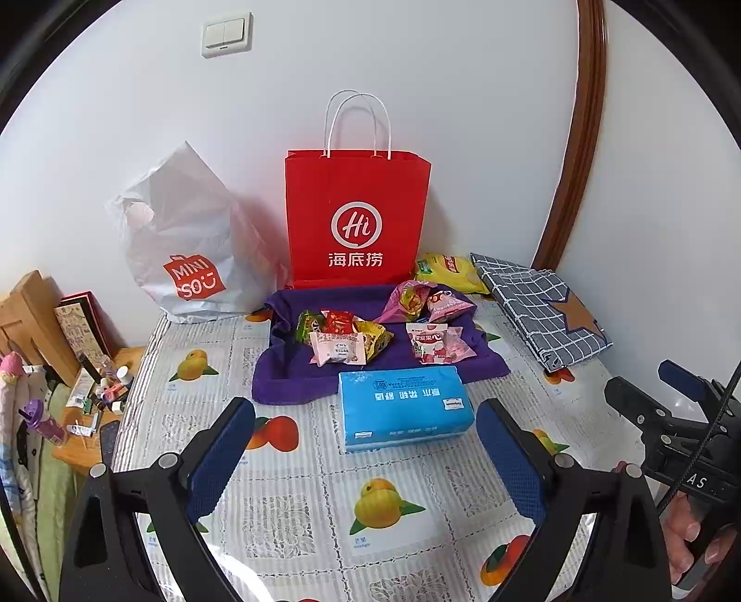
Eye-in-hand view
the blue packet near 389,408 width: 3.6 inches
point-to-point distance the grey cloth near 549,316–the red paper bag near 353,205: 18.5 inches
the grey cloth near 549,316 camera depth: 21.1 inches
